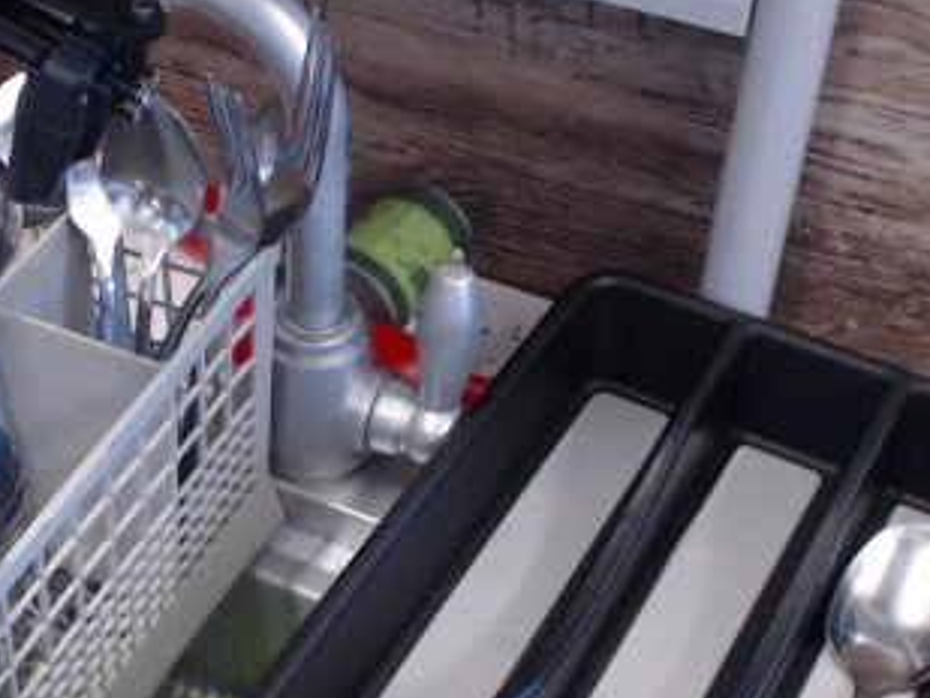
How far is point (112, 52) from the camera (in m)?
0.438
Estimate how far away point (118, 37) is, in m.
0.436
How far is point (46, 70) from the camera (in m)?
0.429
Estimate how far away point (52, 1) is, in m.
0.420
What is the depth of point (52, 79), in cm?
43.0
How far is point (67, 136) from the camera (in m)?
0.442
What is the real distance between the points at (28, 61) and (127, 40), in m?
0.025
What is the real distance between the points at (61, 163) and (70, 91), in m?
0.026
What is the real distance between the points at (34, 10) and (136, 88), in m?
0.034
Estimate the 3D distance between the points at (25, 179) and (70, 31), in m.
0.045
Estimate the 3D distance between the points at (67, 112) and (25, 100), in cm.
1.2
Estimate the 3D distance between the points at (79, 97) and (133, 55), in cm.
1.6
